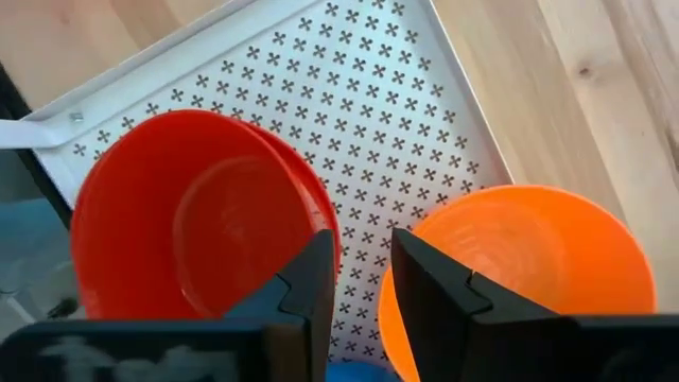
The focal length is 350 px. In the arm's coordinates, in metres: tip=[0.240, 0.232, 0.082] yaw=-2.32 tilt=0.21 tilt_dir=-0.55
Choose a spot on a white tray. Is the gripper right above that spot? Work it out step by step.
White tray: at (335, 70)
Where the gripper would land: (363, 198)
Gap right in the picture ≈ -0.017 m
Gap up in the picture ≈ 0.069 m
Picture right, in the arm's axes = (cos(yaw), sin(yaw)) = (cos(-2.32), sin(-2.32)) = (-0.681, -0.732)
Picture up, in the arm's axes = (-sin(yaw), cos(yaw)) = (0.732, -0.681)
Move = gap right × picture right + gap up × picture up = -0.017 × (-0.681, -0.732) + 0.069 × (0.732, -0.681) = (0.062, -0.035) m
New position = tip + move = (0.240, 0.232) + (0.062, -0.035) = (0.302, 0.197) m
Distance to move = √(0.062² + (-0.035)²) = 0.071 m
Lined up (within 0.02 m)? 0.071 ≥ 0.02, so no
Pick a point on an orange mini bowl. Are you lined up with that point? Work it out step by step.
Orange mini bowl: at (526, 233)
Where the gripper would land: (363, 198)
Gap right in the picture ≈ 0.091 m
Gap up in the picture ≈ -0.018 m
Picture right, in the arm's axes = (cos(yaw), sin(yaw)) = (cos(-2.32), sin(-2.32)) = (-0.681, -0.732)
Picture up, in the arm's axes = (-sin(yaw), cos(yaw)) = (0.732, -0.681)
Move = gap right × picture right + gap up × picture up = 0.091 × (-0.681, -0.732) + (-0.018) × (0.732, -0.681) = (-0.075, -0.054) m
New position = tip + move = (0.240, 0.232) + (-0.075, -0.054) = (0.165, 0.178) m
Distance to move = √((-0.075)² + (-0.054)²) = 0.092 m
Lined up (within 0.02 m)? 0.092 ≥ 0.02, so no
